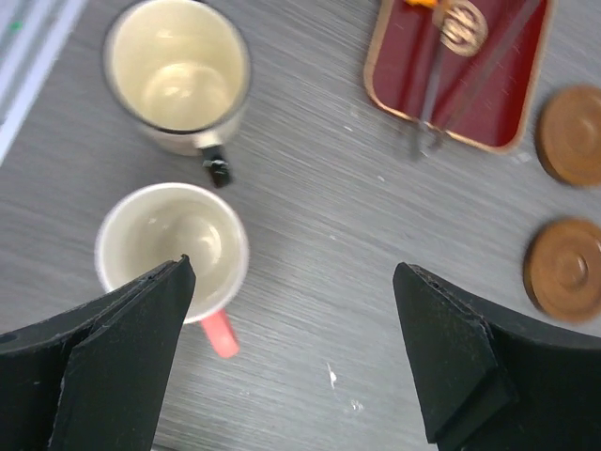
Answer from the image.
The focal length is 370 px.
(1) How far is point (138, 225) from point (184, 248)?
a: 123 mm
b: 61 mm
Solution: b
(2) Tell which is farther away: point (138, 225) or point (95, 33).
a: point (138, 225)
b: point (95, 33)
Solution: b
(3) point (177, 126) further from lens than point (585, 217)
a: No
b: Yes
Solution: a
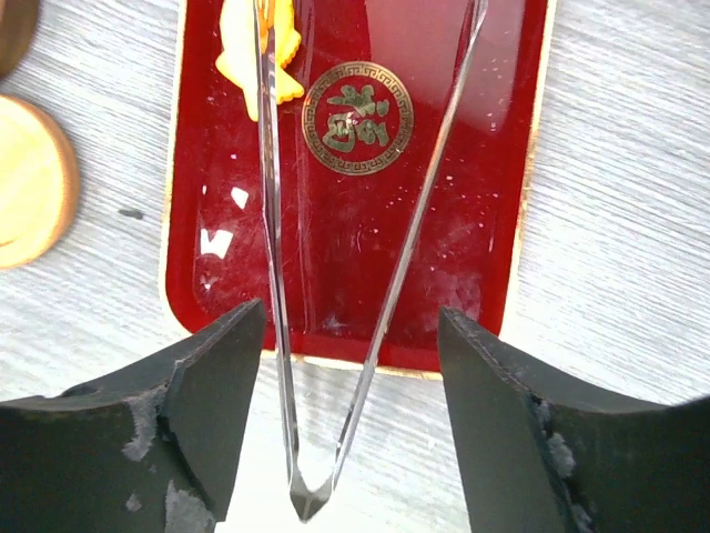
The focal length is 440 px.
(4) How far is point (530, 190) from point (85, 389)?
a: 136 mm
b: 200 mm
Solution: b
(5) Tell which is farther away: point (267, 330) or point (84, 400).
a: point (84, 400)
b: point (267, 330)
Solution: b
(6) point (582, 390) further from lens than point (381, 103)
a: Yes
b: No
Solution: b
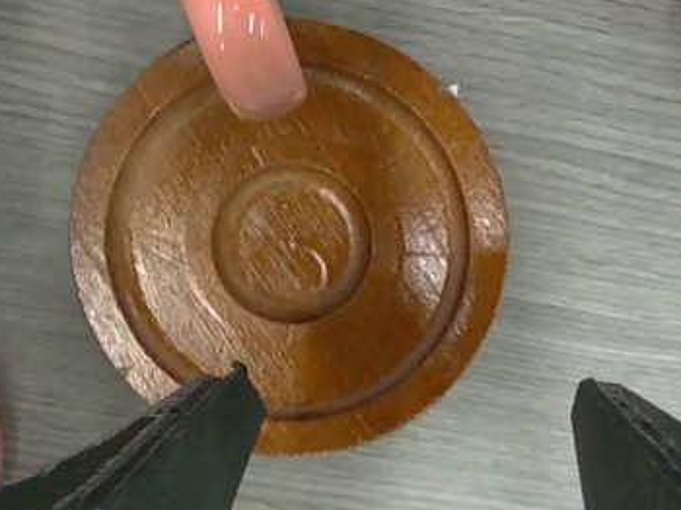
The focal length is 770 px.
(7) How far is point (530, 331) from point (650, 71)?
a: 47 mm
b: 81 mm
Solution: b
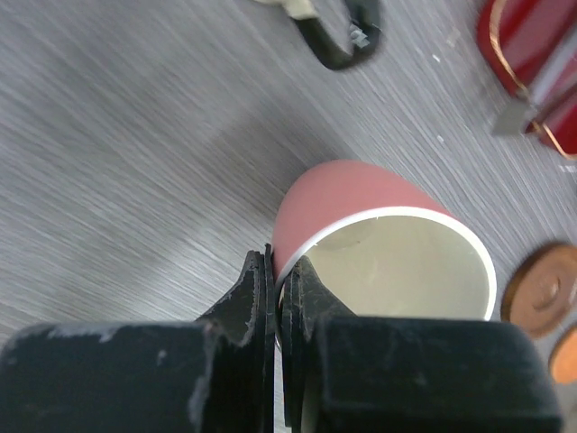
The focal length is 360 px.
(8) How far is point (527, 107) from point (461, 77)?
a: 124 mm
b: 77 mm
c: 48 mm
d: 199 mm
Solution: c
